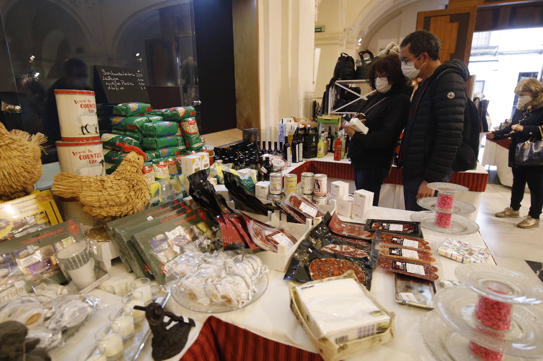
Prompt: How far from the camera would you say the spot at [4, 270] is, in feet? A rough figure will do.
Response: 3 feet

Prompt: I need to know if the glass cake stand at [221, 305] is closer than 6 feet to the camera.
Response: yes

Prompt: depth from camera for the wicker animal sculpture at [109, 188]
(in feet) A rough figure will do.
Response: 4 feet

